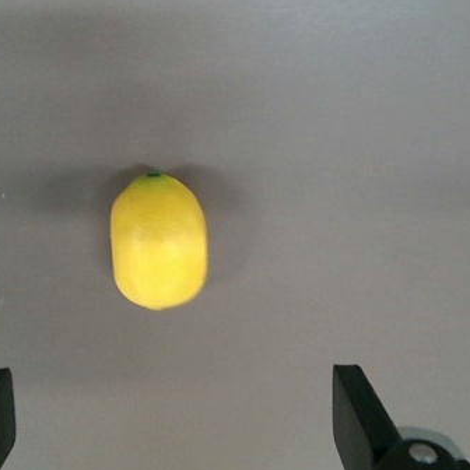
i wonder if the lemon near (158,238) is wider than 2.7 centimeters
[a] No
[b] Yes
[b] Yes
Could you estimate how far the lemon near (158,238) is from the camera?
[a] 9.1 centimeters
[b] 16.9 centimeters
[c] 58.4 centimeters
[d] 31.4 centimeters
[d] 31.4 centimeters
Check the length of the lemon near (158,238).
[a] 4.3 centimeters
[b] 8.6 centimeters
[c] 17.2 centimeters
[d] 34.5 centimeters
[b] 8.6 centimeters
